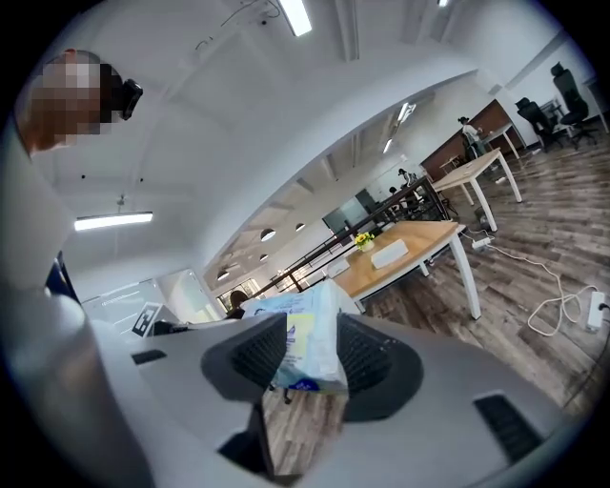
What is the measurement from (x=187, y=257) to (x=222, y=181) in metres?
2.04

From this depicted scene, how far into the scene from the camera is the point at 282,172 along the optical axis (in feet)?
6.94

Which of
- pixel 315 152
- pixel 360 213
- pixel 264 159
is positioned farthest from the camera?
pixel 360 213

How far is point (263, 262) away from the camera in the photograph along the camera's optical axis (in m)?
7.15

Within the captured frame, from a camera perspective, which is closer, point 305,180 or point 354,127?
point 354,127

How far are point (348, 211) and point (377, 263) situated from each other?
682.5 centimetres

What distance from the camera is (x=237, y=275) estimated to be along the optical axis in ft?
19.78

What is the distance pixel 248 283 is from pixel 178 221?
429.4cm

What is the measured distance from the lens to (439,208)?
165.2cm

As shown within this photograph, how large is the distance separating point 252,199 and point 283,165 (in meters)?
0.79

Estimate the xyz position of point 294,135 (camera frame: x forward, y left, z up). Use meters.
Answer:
(1.988, 0.246, 1.711)

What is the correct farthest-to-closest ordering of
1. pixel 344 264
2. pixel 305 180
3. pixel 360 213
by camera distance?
pixel 360 213 → pixel 305 180 → pixel 344 264

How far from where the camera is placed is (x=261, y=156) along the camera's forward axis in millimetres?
2184

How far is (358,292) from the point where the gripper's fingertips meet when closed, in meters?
0.74

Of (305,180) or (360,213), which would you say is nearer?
(305,180)

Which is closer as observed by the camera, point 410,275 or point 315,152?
point 410,275

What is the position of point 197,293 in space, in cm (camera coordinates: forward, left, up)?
(277.8, 265.3, -119.7)

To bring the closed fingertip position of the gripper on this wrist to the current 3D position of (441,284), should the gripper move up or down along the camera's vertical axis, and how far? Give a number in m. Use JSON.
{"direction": "down", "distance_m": 0.381}

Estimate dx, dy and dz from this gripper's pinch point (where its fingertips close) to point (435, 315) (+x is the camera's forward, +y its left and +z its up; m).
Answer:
(0.811, -1.073, -0.568)

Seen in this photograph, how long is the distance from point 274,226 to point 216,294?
4.20 m

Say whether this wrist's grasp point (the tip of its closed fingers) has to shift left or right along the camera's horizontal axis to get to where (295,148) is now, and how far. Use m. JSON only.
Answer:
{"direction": "left", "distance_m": 0.218}

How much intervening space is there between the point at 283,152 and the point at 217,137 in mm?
1382

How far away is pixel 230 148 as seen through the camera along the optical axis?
225.7cm

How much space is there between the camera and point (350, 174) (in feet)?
20.49

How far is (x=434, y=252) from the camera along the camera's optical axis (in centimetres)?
62.3

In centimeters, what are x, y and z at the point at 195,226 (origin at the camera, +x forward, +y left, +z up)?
(287.5, 271.6, 38.2)

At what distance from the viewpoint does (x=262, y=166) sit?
220.6cm
